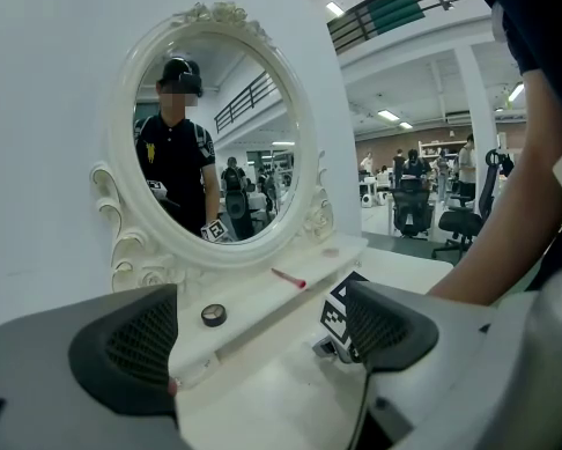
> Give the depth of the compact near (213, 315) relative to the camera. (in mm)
about 316 millimetres
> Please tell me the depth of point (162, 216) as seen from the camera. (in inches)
about 11 inches
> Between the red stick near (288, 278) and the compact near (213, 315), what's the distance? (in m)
about 0.21 metres
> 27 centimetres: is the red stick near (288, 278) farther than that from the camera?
yep
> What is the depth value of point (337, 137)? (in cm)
about 67 centimetres
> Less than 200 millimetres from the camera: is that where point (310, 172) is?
nope
